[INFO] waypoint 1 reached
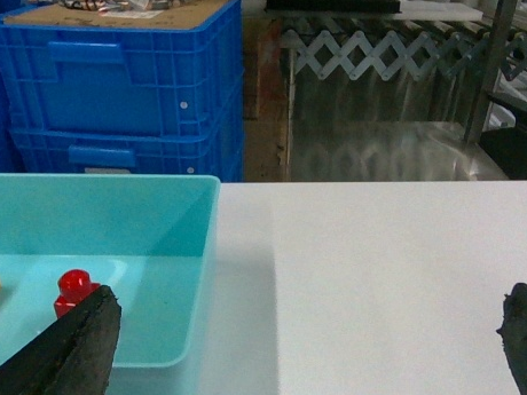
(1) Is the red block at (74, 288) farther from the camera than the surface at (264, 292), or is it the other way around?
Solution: That would be the surface at (264, 292).
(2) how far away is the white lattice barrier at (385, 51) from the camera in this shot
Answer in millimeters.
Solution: Estimated at 1526 millimeters.
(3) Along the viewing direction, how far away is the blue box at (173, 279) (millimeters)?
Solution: Depth: 481 millimeters.
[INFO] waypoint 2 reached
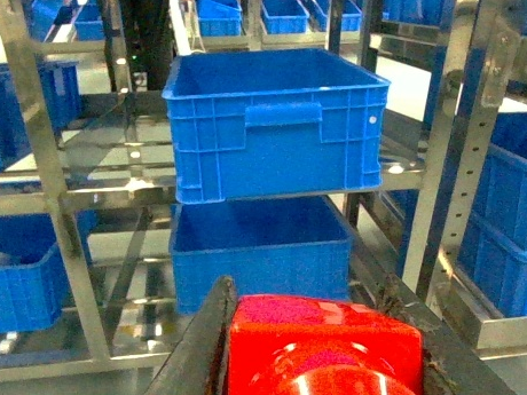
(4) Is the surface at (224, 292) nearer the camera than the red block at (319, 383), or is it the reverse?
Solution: The closer one is the red block at (319, 383).
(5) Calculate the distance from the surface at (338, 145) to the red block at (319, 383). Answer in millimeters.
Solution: My estimate is 625 millimeters.
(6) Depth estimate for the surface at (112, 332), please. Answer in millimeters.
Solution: The depth is 1043 millimeters.
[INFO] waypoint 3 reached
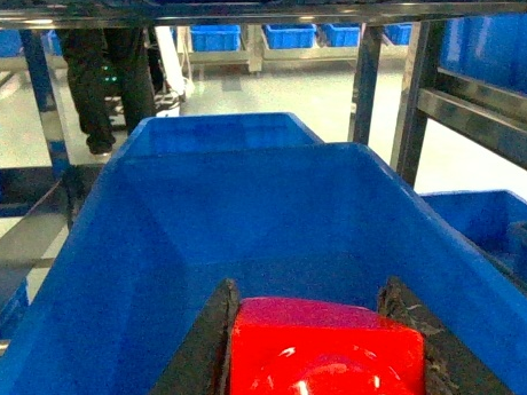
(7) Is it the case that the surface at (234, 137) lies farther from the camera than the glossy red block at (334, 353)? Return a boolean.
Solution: True
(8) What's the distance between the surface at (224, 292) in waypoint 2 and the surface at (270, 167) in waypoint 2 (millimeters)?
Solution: approx 584 millimeters
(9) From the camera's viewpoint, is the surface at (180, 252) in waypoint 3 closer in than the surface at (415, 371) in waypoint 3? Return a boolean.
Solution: False
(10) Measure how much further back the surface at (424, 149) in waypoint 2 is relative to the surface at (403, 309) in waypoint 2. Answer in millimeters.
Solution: It's 729 millimeters farther away.
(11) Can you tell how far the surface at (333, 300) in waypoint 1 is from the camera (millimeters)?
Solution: 472 millimeters from the camera.
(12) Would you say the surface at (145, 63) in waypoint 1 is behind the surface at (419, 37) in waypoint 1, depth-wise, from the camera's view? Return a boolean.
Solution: False
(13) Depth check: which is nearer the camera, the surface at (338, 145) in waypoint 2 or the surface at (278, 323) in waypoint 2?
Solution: The closer one is the surface at (278, 323) in waypoint 2.
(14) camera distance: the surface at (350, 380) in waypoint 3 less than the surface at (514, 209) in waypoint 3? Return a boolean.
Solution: True
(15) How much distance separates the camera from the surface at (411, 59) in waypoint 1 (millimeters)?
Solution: Somewhere near 1536 millimeters.
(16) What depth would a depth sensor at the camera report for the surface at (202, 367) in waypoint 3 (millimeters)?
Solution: 71 millimeters from the camera.
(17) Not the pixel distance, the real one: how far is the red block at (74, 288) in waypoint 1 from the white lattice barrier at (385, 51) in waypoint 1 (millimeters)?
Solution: Roughly 1389 millimeters.
